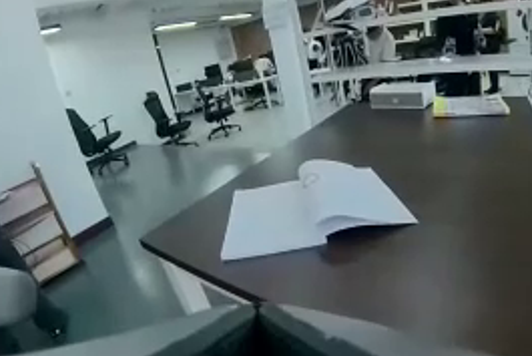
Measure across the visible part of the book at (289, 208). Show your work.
Actual size ≈ 34.3 cm
Endpoints: (228, 223), (386, 186)
Apparent size = √((386 − 228)² + (223 − 186)²) = 162 px
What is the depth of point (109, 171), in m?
4.102
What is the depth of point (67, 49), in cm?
409.6
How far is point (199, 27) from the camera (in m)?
6.050
